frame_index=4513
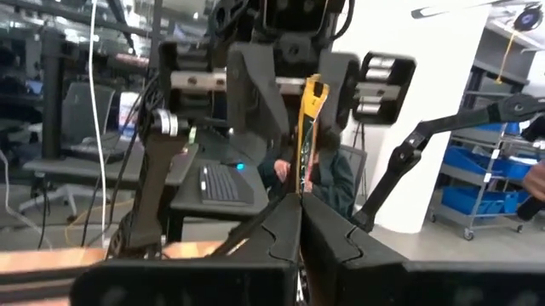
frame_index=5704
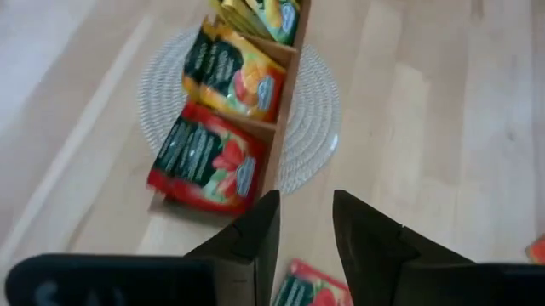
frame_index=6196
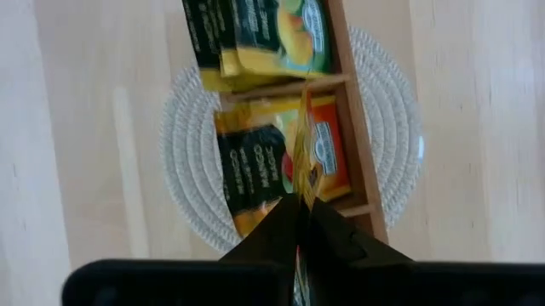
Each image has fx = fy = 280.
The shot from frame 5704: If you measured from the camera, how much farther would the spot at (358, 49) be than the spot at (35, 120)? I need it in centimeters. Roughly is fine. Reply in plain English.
The extra depth of the spot at (358, 49) over the spot at (35, 120) is 9 centimetres.

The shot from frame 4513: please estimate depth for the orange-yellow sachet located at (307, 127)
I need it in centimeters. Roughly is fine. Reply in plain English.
In camera coordinates, the orange-yellow sachet located at (307, 127) has a depth of 12 centimetres.

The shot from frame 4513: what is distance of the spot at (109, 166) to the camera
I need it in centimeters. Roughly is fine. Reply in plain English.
From the lens, the spot at (109, 166) is about 91 centimetres away.

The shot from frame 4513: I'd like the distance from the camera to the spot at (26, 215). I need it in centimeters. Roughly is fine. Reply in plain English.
The spot at (26, 215) sits 213 centimetres from the camera.

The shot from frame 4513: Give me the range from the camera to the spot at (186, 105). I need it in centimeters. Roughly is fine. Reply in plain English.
The spot at (186, 105) lies at roughly 22 centimetres from the camera.

